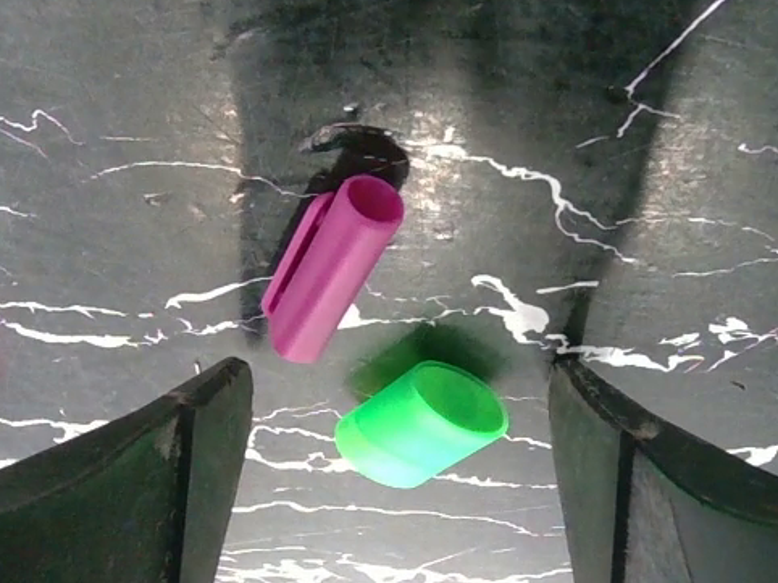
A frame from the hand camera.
Q1. Grasp planning: width of the magenta cap at (354, 217)?
A1. 1.4 cm

Q2. Which is at a greater distance from the camera, the green cap at (435, 415) or the magenta cap at (354, 217)?
A2. The green cap

